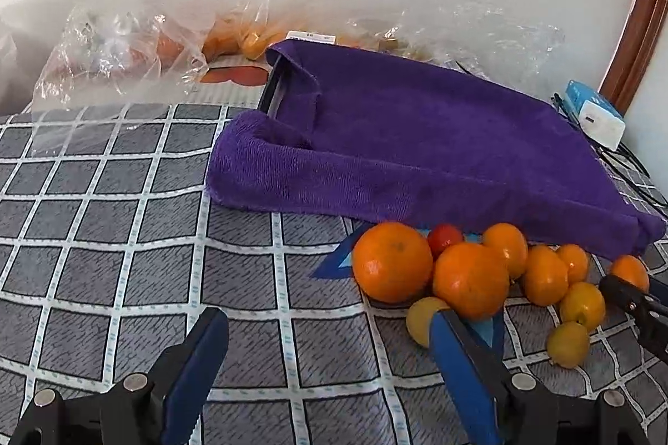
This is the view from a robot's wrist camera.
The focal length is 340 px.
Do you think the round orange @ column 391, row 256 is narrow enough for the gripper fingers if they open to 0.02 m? nope
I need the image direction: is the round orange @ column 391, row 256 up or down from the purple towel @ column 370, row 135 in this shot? down
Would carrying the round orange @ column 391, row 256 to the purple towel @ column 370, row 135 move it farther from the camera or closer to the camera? farther
